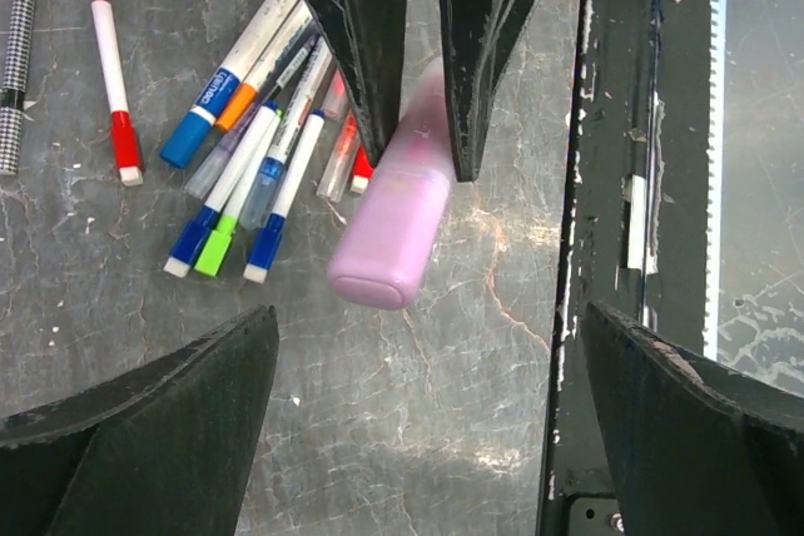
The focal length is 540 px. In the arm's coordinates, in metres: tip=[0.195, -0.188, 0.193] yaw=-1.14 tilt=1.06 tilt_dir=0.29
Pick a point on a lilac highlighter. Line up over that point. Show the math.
Lilac highlighter: at (381, 259)
Where the gripper would land: (358, 328)
Gap right in the image: about -0.015 m (as if seen from straight overhead; perspective puts the point's pixel right of the landing spot)
Gap up in the image: about 0.012 m
Image right, in the arm's axes = (cos(yaw), sin(yaw)) = (cos(-1.14), sin(-1.14)) = (0.418, -0.909)
Image up, in the arm's axes = (-sin(yaw), cos(yaw)) = (0.909, 0.418)
Move = gap right * image right + gap up * image up = -0.015 * (0.418, -0.909) + 0.012 * (0.909, 0.418) = (0.005, 0.019) m
New position = tip + move = (0.195, -0.188) + (0.005, 0.019) = (0.200, -0.169) m
Distance to move = sqrt(0.005^2 + 0.019^2) = 0.01965 m
Lined up before the move (within 0.02 m)? 0.01965 < 0.02, so yes
